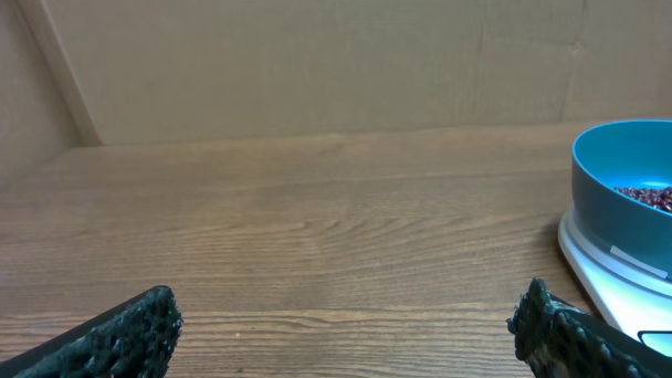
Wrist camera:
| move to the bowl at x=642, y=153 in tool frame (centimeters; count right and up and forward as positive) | (+27.1, -5.2, +24.2) |
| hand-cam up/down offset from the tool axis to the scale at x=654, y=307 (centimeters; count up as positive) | -11.8 |
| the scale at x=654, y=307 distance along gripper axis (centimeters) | 11.5 |
